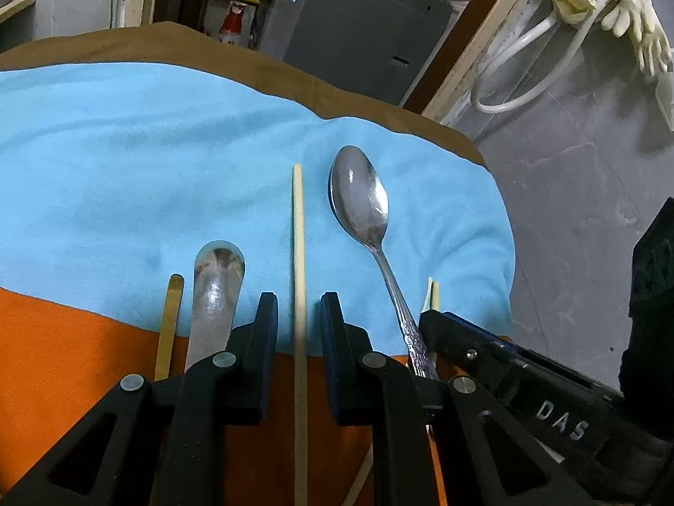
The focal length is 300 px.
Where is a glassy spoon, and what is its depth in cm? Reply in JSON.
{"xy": [216, 282], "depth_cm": 12.2}
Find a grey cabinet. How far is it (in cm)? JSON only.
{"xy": [353, 27], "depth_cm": 77.5}
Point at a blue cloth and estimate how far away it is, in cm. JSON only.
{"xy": [98, 165], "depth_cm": 11.9}
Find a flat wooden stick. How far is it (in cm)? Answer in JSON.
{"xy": [169, 322], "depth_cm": 10.7}
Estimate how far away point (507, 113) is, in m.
0.570
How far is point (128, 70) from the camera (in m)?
0.146
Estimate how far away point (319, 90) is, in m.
0.221
